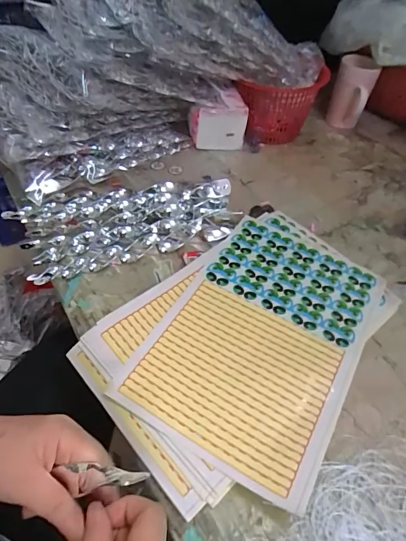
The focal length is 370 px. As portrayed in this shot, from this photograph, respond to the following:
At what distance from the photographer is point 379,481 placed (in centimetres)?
35.5

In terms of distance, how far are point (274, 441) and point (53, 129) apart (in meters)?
0.530

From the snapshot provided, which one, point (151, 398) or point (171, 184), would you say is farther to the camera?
point (171, 184)

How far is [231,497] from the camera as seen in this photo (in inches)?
13.50

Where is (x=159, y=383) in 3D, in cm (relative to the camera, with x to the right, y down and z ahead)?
(-4.6, 12.2, 40.1)

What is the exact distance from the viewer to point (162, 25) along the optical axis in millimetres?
528

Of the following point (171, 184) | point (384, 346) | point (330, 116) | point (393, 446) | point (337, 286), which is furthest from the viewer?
point (330, 116)

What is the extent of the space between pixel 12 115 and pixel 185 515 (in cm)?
56.8

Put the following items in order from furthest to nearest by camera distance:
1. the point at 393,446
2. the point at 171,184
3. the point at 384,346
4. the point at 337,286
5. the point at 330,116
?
the point at 330,116 → the point at 171,184 → the point at 337,286 → the point at 384,346 → the point at 393,446

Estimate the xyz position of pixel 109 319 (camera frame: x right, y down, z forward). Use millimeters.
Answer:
(-112, 59, 451)

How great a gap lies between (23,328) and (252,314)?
610 millimetres

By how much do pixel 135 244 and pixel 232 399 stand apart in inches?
10.19

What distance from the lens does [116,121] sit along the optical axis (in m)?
0.651

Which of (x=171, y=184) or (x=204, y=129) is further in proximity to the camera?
(x=204, y=129)

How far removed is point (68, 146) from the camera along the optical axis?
23.40 inches

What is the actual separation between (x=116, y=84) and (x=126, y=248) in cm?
24.7

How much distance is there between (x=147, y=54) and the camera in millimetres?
567

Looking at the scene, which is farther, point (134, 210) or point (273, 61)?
point (273, 61)

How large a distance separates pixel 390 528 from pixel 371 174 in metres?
0.585

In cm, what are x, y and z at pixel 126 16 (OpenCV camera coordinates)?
(-10.8, -35.6, 52.4)

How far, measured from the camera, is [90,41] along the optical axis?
48.8 cm

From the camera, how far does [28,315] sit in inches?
34.56

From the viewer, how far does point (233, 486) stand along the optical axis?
34.9 centimetres
